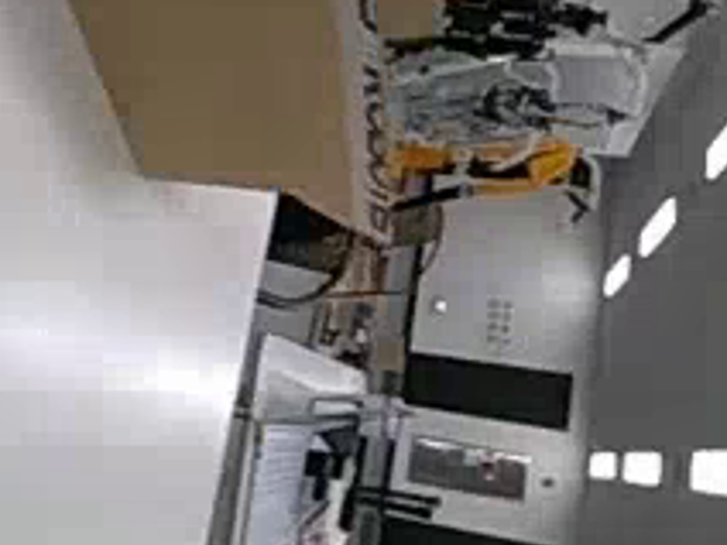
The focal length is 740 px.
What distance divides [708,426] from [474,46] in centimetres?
359.2

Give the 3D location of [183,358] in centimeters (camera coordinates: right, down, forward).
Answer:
(-14.4, 6.8, 58.3)

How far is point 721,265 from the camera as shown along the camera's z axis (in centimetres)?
562.3

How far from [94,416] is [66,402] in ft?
0.123

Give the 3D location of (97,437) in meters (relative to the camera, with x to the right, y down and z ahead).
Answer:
(-0.171, 0.106, 0.463)

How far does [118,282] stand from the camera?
46.1 centimetres

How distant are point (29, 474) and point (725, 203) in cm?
604.9

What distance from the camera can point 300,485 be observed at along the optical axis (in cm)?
151.7

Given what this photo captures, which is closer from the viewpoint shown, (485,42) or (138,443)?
(138,443)

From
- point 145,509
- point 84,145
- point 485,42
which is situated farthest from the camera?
point 485,42

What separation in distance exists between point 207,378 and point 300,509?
980 millimetres

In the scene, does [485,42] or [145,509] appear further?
[485,42]

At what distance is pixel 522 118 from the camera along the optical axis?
4.147 metres

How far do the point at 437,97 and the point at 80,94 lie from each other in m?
4.871

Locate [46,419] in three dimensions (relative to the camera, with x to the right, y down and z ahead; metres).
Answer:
(-0.179, 0.083, 0.402)

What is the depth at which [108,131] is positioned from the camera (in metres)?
0.428

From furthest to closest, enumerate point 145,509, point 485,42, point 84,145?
point 485,42
point 145,509
point 84,145

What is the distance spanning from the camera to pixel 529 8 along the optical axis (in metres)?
2.939

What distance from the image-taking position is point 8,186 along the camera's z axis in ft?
1.122

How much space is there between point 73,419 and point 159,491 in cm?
16.3

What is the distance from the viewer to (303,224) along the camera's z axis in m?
1.415

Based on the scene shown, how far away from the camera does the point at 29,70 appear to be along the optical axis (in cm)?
34.8
